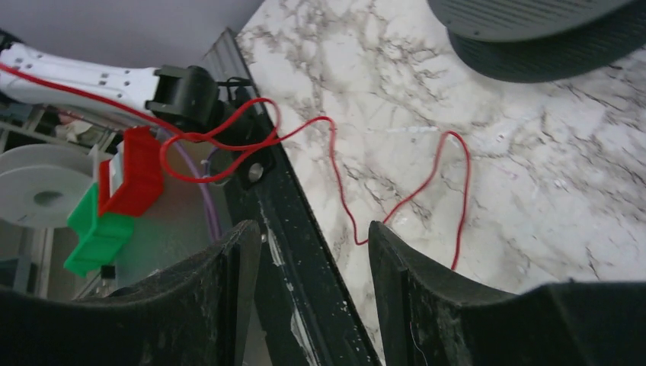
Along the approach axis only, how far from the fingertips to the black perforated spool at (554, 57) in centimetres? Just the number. 18.2
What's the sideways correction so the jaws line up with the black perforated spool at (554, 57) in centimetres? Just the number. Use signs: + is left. -20.3
